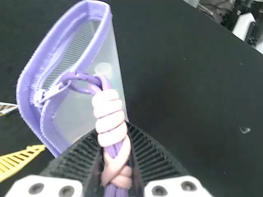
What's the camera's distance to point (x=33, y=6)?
34.7cm.
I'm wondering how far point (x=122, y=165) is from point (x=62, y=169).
3.1cm.
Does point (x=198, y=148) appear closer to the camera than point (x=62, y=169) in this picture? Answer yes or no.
No.
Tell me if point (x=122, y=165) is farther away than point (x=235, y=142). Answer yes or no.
No.
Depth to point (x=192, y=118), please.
35.1cm.
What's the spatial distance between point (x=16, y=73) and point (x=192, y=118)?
32.4cm.
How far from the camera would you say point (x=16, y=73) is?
32.3cm.
